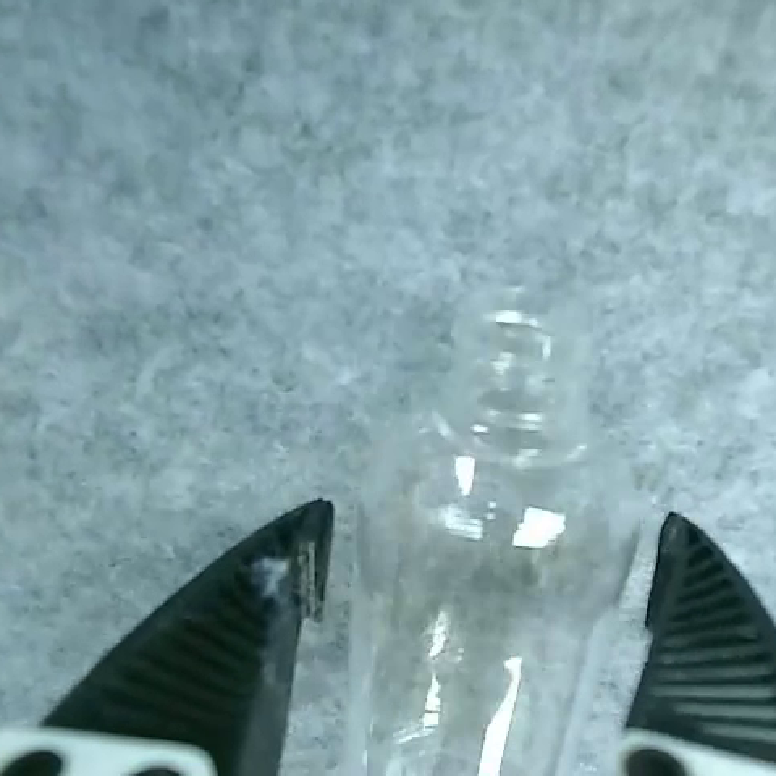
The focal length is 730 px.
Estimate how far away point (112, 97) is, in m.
0.104
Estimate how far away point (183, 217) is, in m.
0.111
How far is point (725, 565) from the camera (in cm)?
10.4
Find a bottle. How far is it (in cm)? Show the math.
Location: (500, 521)
Endpoints: (358, 527), (636, 545)
Size in pixels = sqrt((636 - 358)^2 + (545 - 527)^2) = 279 px
Physical size: about 4.9 cm
Distance from the camera = focal length * physical size / size in pixels = 730 * 4.9 / 279 = 12.8 cm
